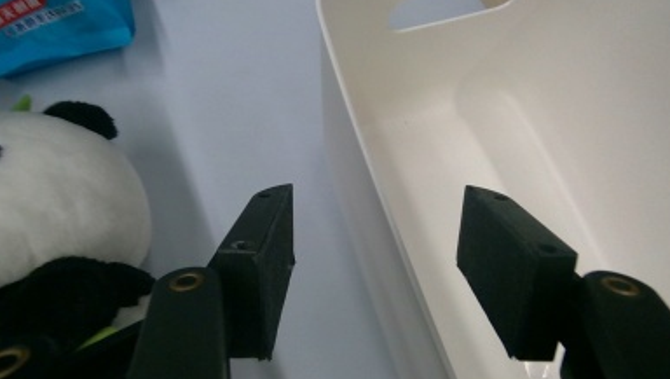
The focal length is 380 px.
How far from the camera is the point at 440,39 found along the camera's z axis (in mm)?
231

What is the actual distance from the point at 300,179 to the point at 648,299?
0.734 ft

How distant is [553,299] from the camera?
0.233ft

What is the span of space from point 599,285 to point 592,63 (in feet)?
0.734

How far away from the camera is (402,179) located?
27.2 cm

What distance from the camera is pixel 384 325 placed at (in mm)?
234

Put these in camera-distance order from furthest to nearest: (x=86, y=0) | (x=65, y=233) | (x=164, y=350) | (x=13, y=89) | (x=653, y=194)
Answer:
(x=13, y=89) → (x=86, y=0) → (x=653, y=194) → (x=65, y=233) → (x=164, y=350)

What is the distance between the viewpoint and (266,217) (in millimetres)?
85

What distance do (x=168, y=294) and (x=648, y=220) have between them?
0.897 feet

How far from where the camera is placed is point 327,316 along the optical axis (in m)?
0.244

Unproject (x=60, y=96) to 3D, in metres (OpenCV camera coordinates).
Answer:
(-0.205, -0.069, 0.282)

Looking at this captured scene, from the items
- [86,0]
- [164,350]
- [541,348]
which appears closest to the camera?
[164,350]

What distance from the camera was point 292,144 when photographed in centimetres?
27.9

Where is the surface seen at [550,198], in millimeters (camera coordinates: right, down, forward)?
(155, 6, 270)

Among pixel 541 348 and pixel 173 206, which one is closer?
pixel 541 348

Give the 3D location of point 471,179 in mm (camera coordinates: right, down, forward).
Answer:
(100, -8, 274)

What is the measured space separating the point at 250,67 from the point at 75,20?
0.119 metres

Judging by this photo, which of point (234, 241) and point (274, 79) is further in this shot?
point (274, 79)

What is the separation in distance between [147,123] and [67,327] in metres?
0.182

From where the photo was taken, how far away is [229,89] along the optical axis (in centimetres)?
29.1

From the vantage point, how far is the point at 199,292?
6.5 centimetres

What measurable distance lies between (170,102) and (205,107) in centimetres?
2.7
